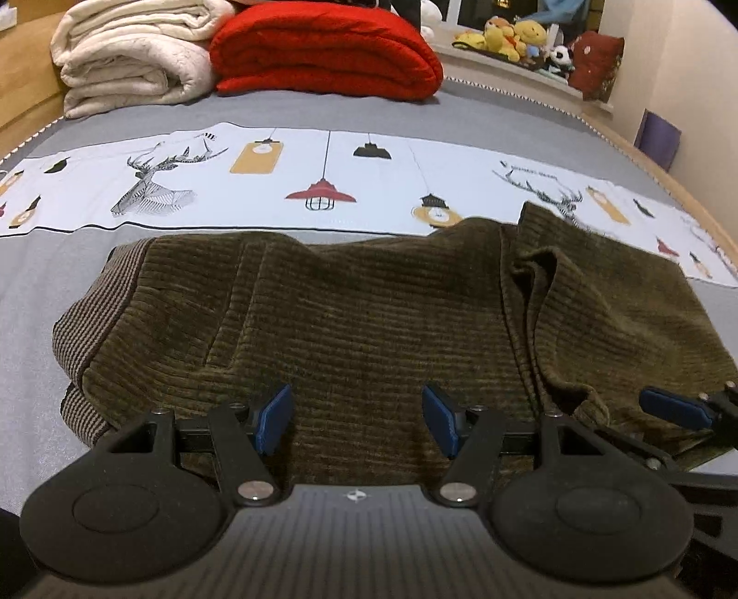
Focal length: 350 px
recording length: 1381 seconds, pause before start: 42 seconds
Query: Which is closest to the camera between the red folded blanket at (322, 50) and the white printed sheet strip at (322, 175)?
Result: The white printed sheet strip
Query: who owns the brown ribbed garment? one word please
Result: unknown
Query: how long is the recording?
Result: 1381 seconds
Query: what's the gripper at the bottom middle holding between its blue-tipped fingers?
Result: nothing that i can see
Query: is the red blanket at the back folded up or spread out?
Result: the red blanket is folded up.
